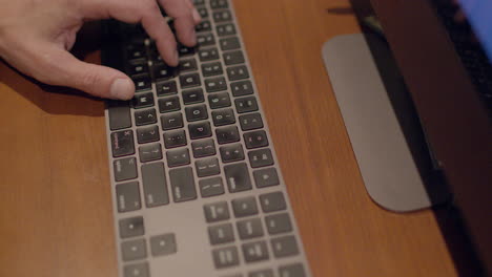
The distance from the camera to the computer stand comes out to 22.2 in.
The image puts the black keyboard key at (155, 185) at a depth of 20.6 in.
